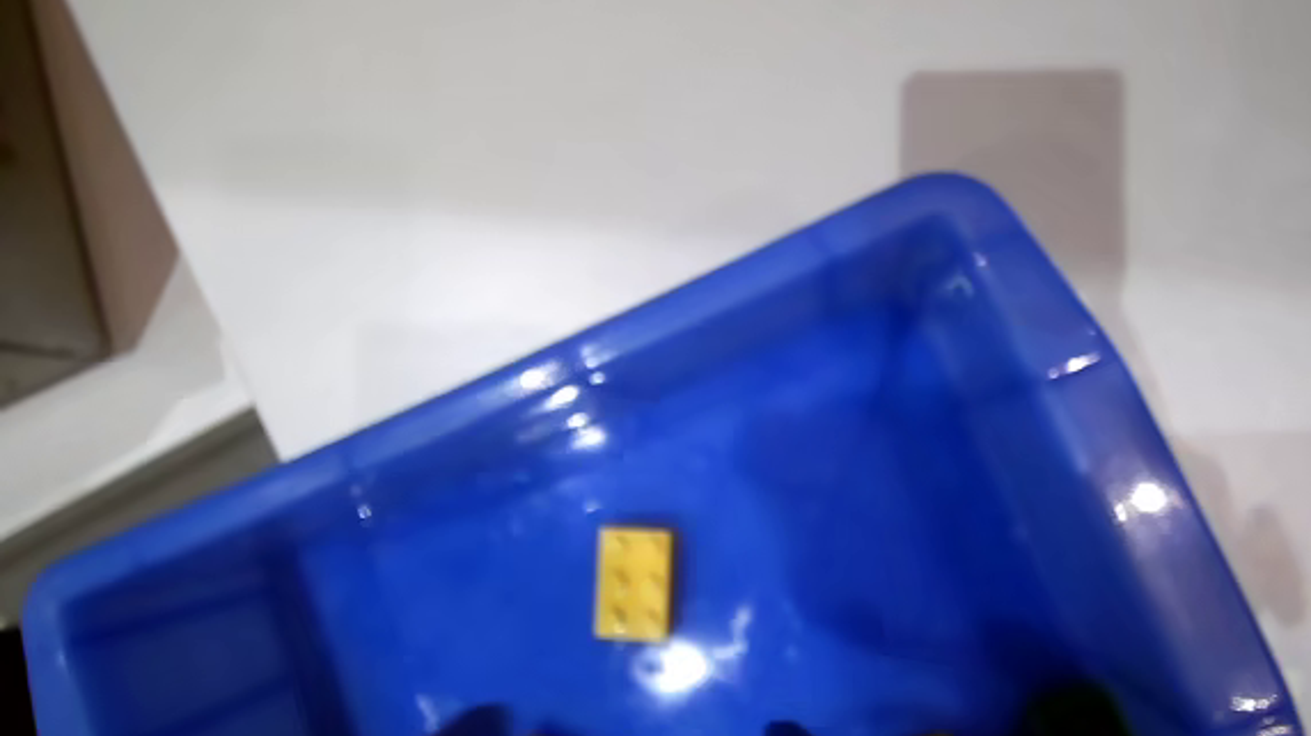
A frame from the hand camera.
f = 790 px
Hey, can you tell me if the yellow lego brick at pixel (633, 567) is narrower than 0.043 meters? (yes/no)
Yes.
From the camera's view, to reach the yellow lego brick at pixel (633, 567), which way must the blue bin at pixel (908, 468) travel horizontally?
Left.
